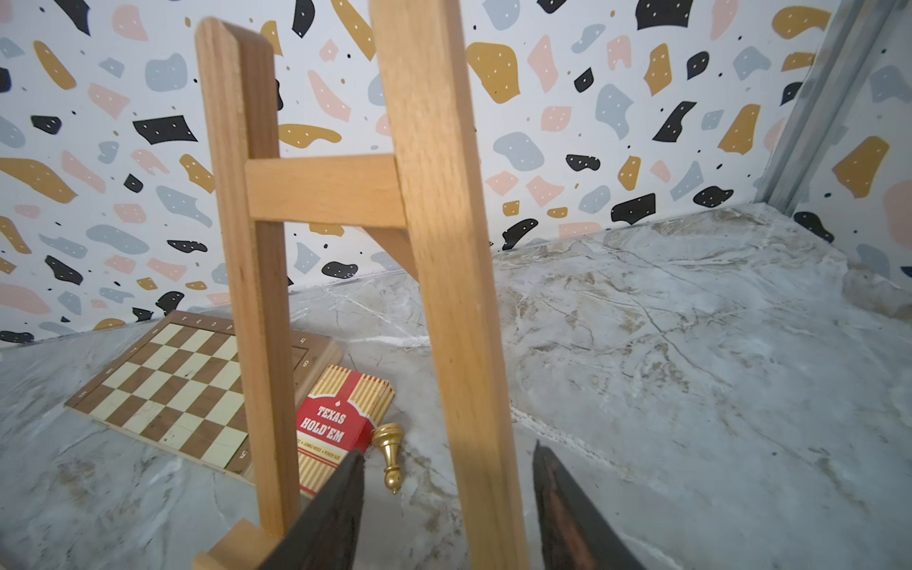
How far must the jaws travel forward to reach the level of the small gold pawn?
1) 4.1 in 2) 7.7 in
1) 4.1 in
What's the move from fingertips to the easel, per gripper axis?
1) left 0.4 in, down 2.8 in, forward 0.8 in 2) left 0.4 in, up 2.8 in, forward 0.8 in
2) left 0.4 in, up 2.8 in, forward 0.8 in
For alignment with the chessboard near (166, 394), what lateral step should the arm take?
1) left 10.2 in 2) right 10.2 in
1) left 10.2 in
Advance the TCP 14 in along its approach direction: would it remain short of the chessboard?
1) No 2) Yes
1) No
Do we move right or left to line up with the small gold pawn?
1) left 2) right
1) left
